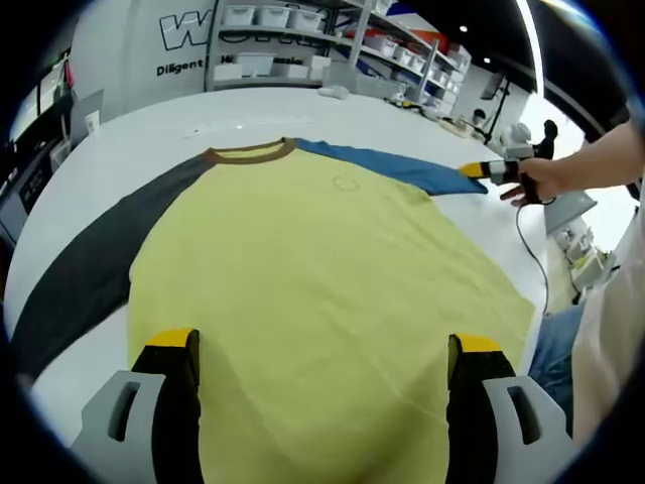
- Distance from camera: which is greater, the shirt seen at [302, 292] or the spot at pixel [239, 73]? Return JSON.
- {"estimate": "spot at pixel [239, 73]"}
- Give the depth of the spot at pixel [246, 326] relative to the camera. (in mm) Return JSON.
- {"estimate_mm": 123}
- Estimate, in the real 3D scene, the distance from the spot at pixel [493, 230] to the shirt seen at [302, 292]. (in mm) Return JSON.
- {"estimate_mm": 331}
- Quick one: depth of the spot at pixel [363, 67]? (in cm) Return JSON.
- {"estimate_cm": 247.3}
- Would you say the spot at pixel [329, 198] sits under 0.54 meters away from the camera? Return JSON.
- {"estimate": true}
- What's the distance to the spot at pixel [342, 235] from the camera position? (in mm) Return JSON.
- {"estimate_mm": 195}
